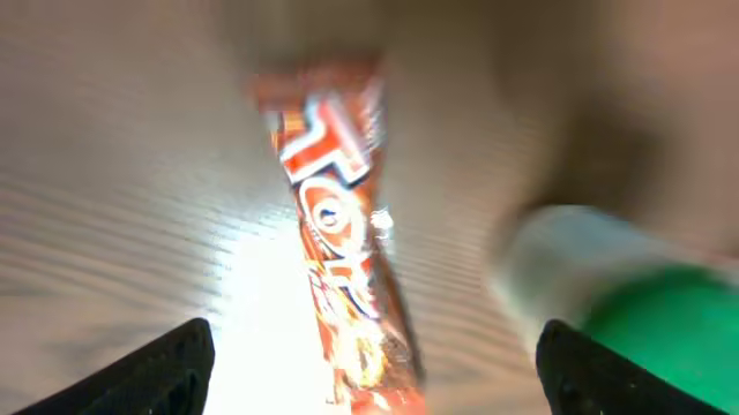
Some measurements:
If the gripper's lateral error is its position minus the green lid at <665, 321>'s, with rightward positive in the camera view, is that error negative or positive?
negative
If the red snack pack at <319, 102> were pushed toward the left edge of the photo, would it get horizontally farther from the green lid at <665, 321>?
yes
